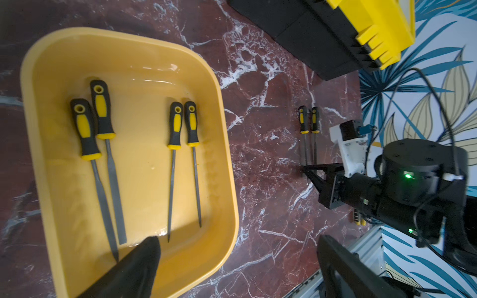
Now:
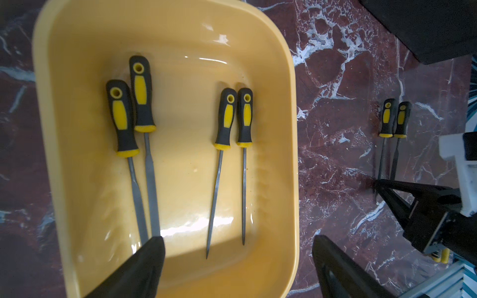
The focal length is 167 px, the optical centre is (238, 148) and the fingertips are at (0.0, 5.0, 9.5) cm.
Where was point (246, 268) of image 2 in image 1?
[203, 242]
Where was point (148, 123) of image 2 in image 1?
[108, 131]
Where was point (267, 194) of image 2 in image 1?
[215, 180]
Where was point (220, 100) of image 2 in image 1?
[170, 111]
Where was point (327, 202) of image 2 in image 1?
[267, 186]
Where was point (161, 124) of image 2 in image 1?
[120, 132]
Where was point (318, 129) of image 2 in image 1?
[253, 130]
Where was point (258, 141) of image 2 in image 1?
[204, 141]
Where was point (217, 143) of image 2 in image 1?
[170, 144]
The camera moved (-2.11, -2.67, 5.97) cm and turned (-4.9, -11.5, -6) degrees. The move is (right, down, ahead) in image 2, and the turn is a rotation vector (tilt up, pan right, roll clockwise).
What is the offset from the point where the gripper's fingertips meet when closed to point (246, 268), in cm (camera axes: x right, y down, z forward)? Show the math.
Same point in image 1: (203, 242)
Lens distortion: small
Without the rotation = (203, 242) rotated by (4.9, 11.5, 6) degrees = (229, 220)
Disparity in y = 220 - 268 = -48 px
Pixels from centre = 220 - 148 = 72 px
Depth = (focal length * move down - pixels from centre * move ahead) / disparity = (167 * (-2.67) - 72 * 5.97) / (-48) = (-445.89 - 429.84) / (-48) = -875.73 / (-48) = 18.2 cm
Right of the camera ≈ 0.9 cm
Down from the camera ≈ 12.2 cm
From the fingertips = (right, down, depth) - fingertips = (0.9, 12.2, 18.2) - (0.0, 5.0, 9.5) = (0.9, 7.2, 8.7) cm
Would the fingertips close on that exact spot? no
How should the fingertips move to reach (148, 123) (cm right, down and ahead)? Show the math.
Same point in image 1: (108, 131)
Lens distortion: small
Without the rotation = (108, 131) rotated by (4.9, 11.5, 6) degrees = (156, 109)
Disparity in y = 109 - 123 = -14 px
Pixels from centre = 109 - 148 = -39 px
Depth = (focal length * move down - pixels from centre * move ahead) / disparity = (167 * (-2.67) - (-39) * 5.97) / (-14) = (-445.89 - (-232.83)) / (-14) = -213.06 / (-14) = 15.2 cm
Right of the camera ≈ -8.2 cm
Down from the camera ≈ -2.1 cm
From the fingertips = (right, down, depth) - fingertips = (-8.2, -2.1, 15.2) - (0.0, 5.0, 9.5) = (-8.2, -7.1, 5.7) cm
Would the fingertips close on that exact spot? no
